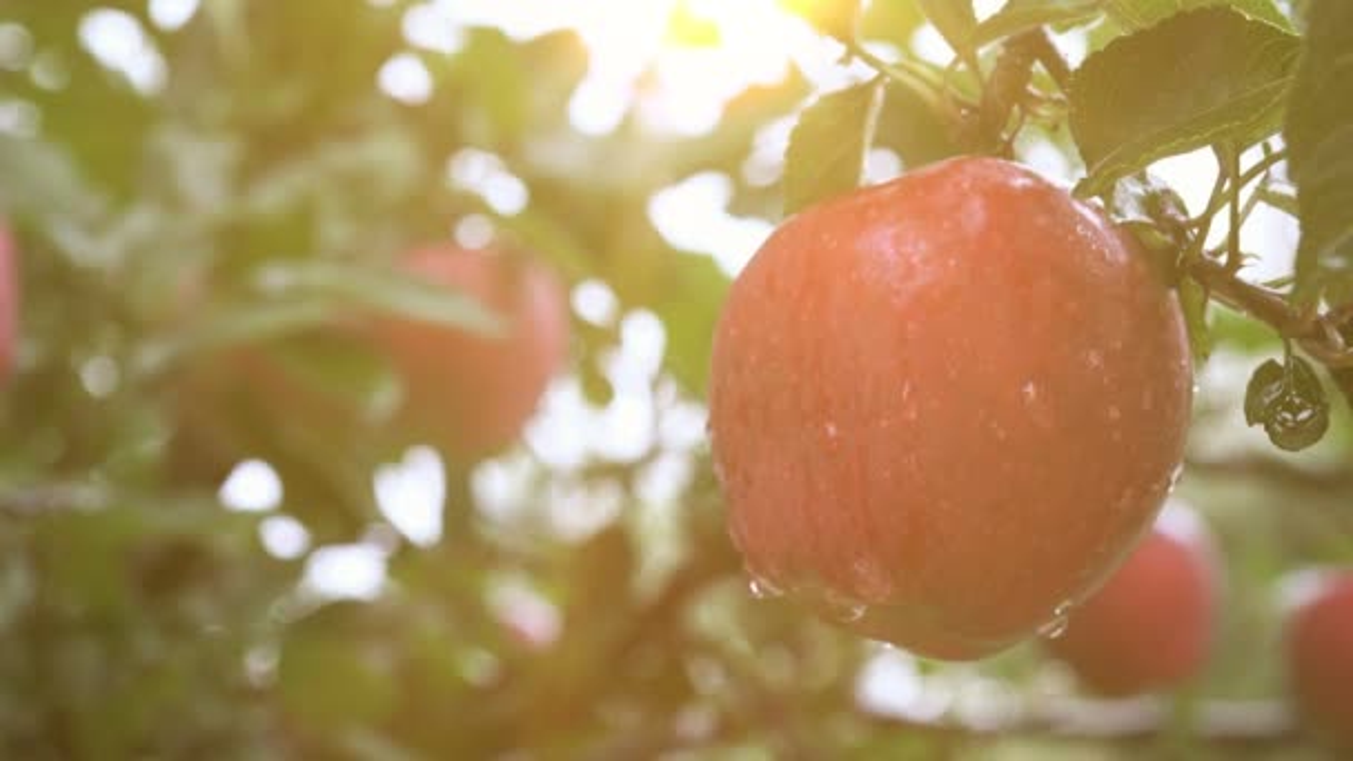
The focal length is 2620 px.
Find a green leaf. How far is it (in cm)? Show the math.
Position in the image: (379, 292)
Opposite edges: (261, 268), (497, 319)
Size in the image = sqrt((497 - 261)^2 + (319 - 268)^2) = 241 px
Actual size: about 8.5 cm
Distance from the camera = focal length * actual size / size in the image = 2620 * 8.5 / 241 = 92.4 cm
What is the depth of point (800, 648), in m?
1.21
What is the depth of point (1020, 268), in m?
0.62
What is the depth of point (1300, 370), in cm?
60.5
